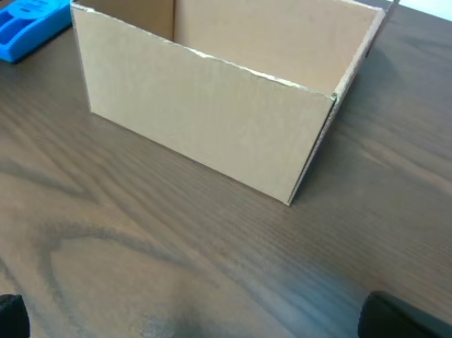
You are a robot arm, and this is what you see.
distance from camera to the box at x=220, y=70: 21.5 centimetres.
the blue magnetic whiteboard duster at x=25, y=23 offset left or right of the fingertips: Left by 17.3 centimetres.
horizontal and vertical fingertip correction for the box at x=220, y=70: Right by 1.8 centimetres and up by 4.8 centimetres.
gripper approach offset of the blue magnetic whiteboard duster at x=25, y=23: 33.3 centimetres.
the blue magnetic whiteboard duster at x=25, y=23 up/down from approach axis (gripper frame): Up by 7.7 centimetres.
